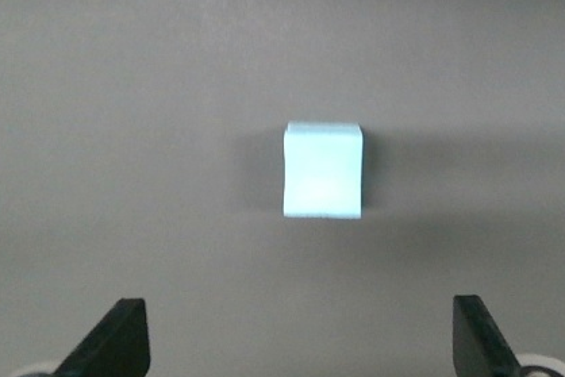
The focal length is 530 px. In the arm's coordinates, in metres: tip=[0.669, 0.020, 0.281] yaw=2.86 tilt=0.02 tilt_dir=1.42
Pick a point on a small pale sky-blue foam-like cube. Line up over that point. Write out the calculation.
Small pale sky-blue foam-like cube: pixel (321, 150)
Where the gripper would land: (320, 184)
Offset right in the image: about 0.001 m
Offset up in the image: about 0.025 m
Image right, in the arm's axes = (cos(yaw), sin(yaw)) = (cos(2.86), sin(2.86)) = (-0.961, 0.278)
Image up, in the arm's axes = (-sin(yaw), cos(yaw)) = (-0.278, -0.961)
Move = offset right * image right + offset up * image up = 0.001 * (-0.961, 0.278) + 0.025 * (-0.278, -0.961) = (-0.008, -0.024) m
New position = tip + move = (0.669, 0.020) + (-0.008, -0.024) = (0.661, -0.004) m
Length of the move = sqrt((-0.008)^2 + (-0.024)^2) = 0.025 m
Lined up before moving (within 0.02 m)? 0.025 >= 0.02, so no
